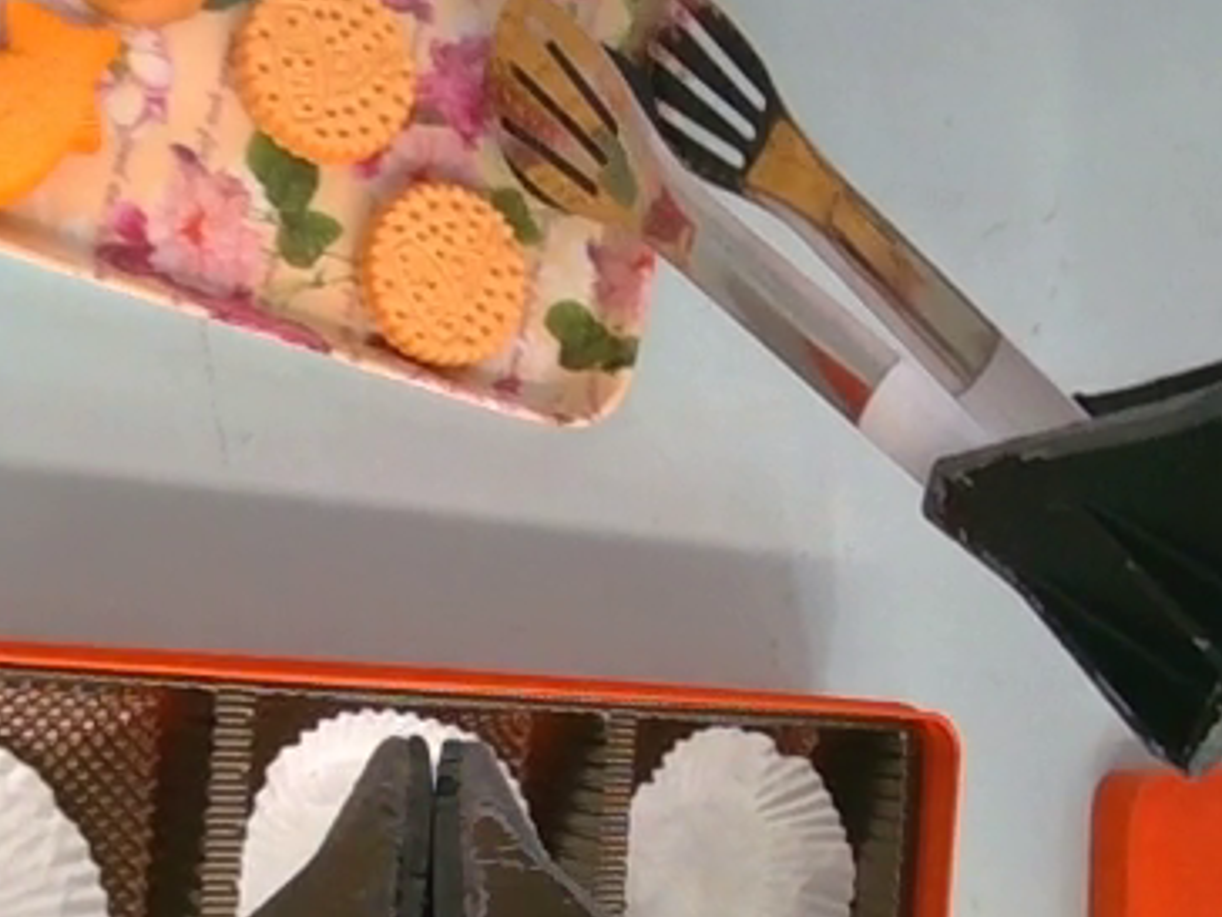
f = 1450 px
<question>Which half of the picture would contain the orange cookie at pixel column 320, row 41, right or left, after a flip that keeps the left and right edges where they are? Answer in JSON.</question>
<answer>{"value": "left"}</answer>
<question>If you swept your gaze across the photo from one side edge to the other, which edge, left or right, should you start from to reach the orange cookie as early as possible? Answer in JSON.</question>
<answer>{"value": "left"}</answer>
